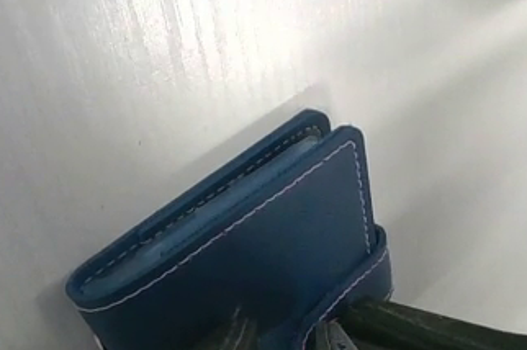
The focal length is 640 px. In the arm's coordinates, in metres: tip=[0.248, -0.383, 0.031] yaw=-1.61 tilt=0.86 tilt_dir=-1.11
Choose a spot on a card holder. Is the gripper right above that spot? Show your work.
Card holder: pixel (277, 242)
Where the gripper would land: (247, 303)
Offset right in the picture ≈ 0.010 m
Offset up in the picture ≈ 0.013 m
Picture right, in the arm's axes = (cos(yaw), sin(yaw)) = (cos(-1.61), sin(-1.61)) = (-0.039, -0.999)
Picture up, in the arm's axes = (-sin(yaw), cos(yaw)) = (0.999, -0.039)
Move = offset right × picture right + offset up × picture up = 0.010 × (-0.039, -0.999) + 0.013 × (0.999, -0.039) = (0.013, -0.010) m
Goal = tip + move = (0.248, -0.383) + (0.013, -0.010) = (0.261, -0.393) m
Distance to move = √(0.013² + (-0.010)²) = 0.016 m
Lined up (within 0.02 m)? 0.016 < 0.02, so yes
